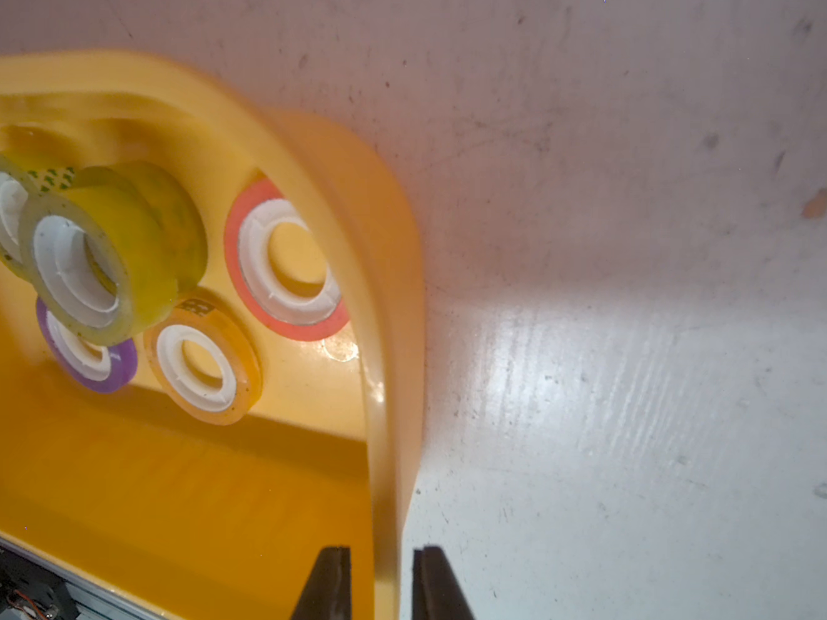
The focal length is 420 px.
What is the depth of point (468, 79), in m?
0.109
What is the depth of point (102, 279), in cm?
15.8
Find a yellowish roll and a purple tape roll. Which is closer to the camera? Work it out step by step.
Yellowish roll: pixel (199, 324), depth ~ 17.0 cm
Purple tape roll: pixel (103, 368), depth ~ 21.0 cm
Comparison: 17.0 < 21.0
Answer: yellowish roll
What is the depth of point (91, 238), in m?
0.139
